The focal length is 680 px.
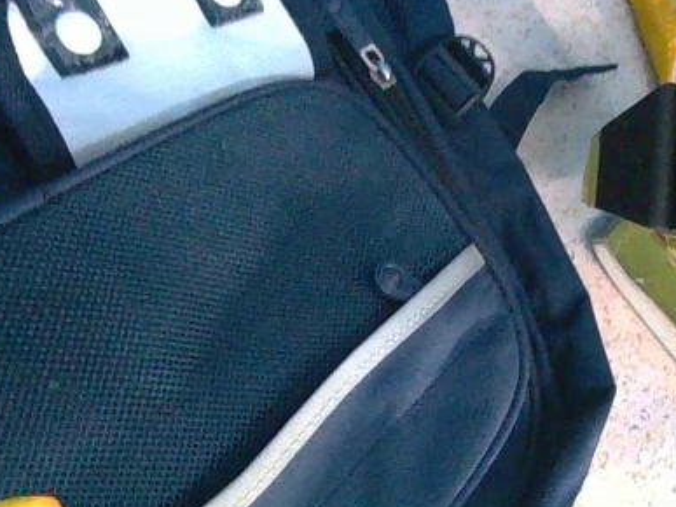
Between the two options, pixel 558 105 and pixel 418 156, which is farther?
pixel 558 105

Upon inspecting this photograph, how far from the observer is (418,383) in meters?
0.237

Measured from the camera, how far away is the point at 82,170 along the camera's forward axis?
0.684 feet

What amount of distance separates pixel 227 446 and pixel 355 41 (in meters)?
0.168

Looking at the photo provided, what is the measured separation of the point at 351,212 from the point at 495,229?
6.5 centimetres

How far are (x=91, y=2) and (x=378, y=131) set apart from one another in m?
0.108

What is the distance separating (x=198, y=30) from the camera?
25.3 cm

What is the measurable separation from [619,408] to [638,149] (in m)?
0.138

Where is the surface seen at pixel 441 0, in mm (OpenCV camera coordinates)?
(46, -112, 306)

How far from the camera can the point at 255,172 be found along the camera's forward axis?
0.238 m

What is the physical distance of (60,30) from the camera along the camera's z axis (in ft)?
0.756

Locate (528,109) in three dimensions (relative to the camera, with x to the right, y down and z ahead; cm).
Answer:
(10.3, -7.8, 36.3)

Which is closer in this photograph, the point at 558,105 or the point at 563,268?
the point at 563,268

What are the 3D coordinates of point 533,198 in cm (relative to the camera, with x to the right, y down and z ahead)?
(8.2, -2.3, 28.1)

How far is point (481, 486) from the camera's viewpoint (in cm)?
23.5

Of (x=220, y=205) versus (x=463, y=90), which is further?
(x=463, y=90)

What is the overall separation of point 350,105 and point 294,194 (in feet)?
0.156

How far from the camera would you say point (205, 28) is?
25.4 centimetres

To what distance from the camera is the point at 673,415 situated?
33.9cm

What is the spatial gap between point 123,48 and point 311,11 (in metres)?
0.078

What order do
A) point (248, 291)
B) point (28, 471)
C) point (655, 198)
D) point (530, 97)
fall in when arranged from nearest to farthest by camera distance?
point (28, 471) → point (248, 291) → point (655, 198) → point (530, 97)

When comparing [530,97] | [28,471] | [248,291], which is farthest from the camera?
[530,97]

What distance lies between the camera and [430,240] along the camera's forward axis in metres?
0.257
